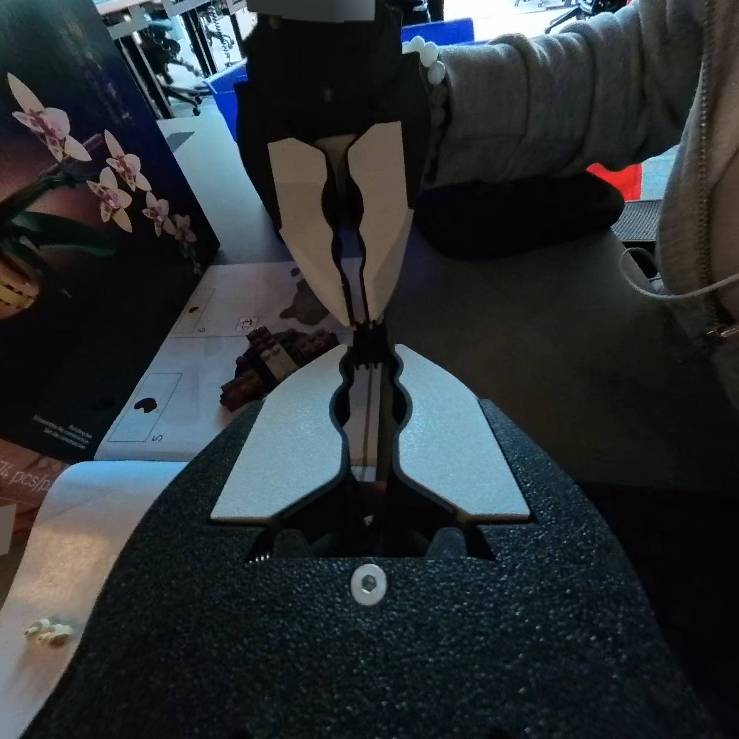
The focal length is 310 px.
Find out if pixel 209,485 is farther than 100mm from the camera No
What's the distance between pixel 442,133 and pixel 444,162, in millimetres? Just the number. 19
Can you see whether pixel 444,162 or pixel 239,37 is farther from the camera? pixel 239,37
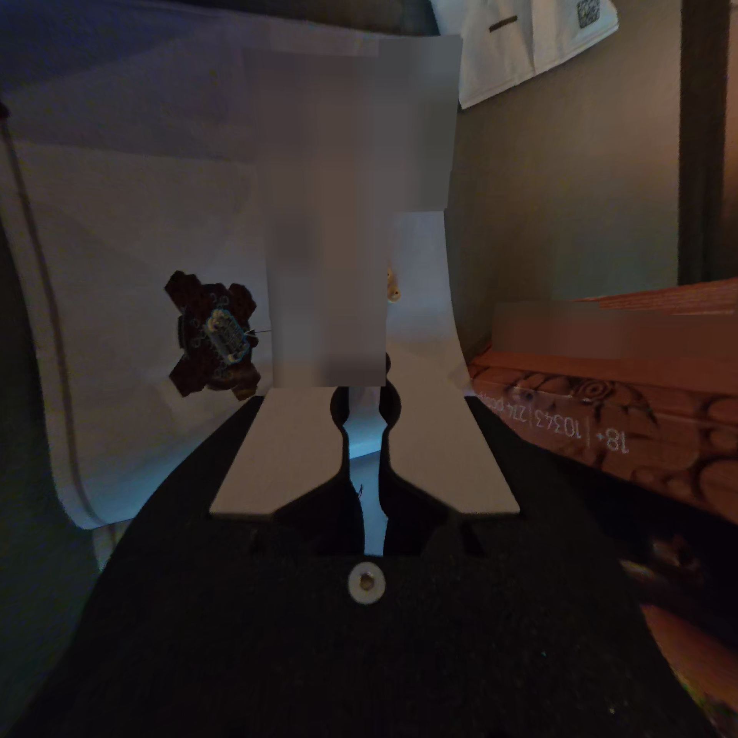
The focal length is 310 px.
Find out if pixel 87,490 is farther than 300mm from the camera No
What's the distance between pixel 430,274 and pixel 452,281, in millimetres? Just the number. 14
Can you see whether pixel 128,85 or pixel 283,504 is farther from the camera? pixel 128,85
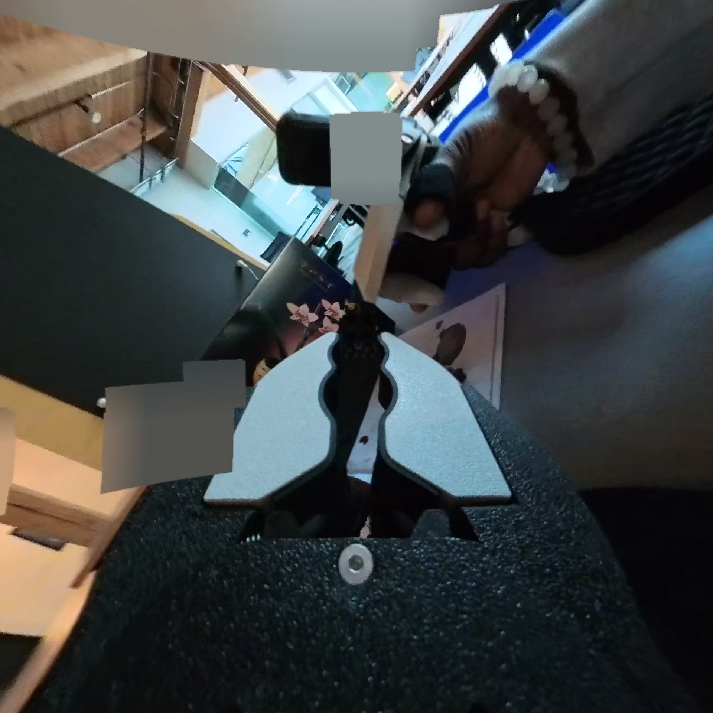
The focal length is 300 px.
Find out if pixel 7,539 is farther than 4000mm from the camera No
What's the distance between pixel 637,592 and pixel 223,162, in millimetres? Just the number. 5770
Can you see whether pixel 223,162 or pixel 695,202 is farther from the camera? pixel 223,162
